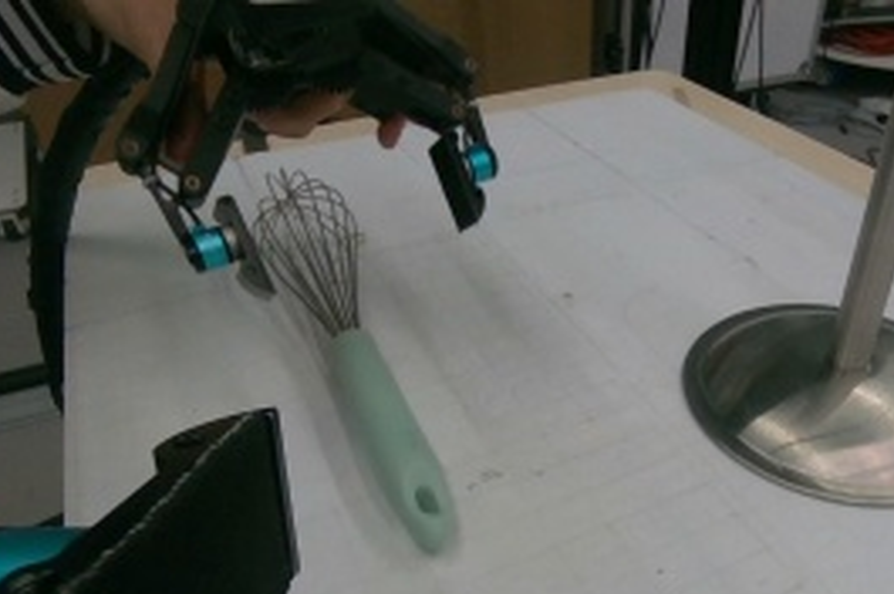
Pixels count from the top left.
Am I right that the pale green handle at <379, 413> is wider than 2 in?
No.
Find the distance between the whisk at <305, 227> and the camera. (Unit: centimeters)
48.4 cm.
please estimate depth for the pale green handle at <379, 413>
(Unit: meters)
0.306 m.
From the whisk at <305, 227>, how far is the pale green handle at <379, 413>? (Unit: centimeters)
23.4 cm.
